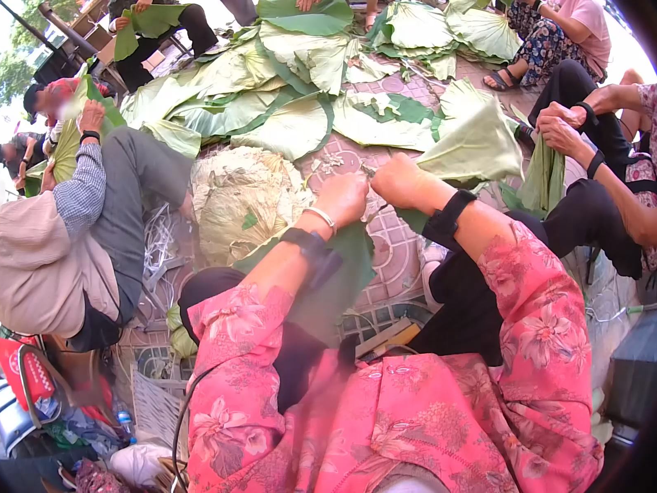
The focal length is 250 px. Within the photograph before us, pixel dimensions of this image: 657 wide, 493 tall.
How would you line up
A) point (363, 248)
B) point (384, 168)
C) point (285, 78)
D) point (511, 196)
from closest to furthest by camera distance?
1. point (384, 168)
2. point (363, 248)
3. point (511, 196)
4. point (285, 78)

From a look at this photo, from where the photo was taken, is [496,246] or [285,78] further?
[285,78]

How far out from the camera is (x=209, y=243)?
0.75m

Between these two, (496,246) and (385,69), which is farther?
(385,69)

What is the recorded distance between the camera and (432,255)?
2.083ft

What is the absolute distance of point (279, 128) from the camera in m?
0.81

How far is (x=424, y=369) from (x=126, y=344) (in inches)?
43.33

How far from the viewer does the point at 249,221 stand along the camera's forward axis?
72.5 cm

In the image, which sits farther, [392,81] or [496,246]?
[392,81]

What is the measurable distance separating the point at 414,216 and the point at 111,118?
835mm

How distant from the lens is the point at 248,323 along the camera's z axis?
0.27 m

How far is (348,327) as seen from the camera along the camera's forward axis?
689 mm

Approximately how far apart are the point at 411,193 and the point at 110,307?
2.179 feet

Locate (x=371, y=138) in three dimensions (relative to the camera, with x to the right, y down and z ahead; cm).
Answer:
(14.8, -35.1, 77.0)

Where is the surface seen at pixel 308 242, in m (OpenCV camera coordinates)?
(-0.025, -0.005, 0.321)

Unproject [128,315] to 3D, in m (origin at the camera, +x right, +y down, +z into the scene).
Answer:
(-0.498, 0.184, 0.474)

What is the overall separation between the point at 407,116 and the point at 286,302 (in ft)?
2.60

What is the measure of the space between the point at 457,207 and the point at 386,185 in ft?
0.36

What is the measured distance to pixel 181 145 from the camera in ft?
2.17

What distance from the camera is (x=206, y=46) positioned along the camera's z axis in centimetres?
102.6

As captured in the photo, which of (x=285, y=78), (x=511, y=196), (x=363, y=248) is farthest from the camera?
(x=285, y=78)

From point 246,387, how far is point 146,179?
598mm

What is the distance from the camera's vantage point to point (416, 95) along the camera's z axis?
79.5 centimetres
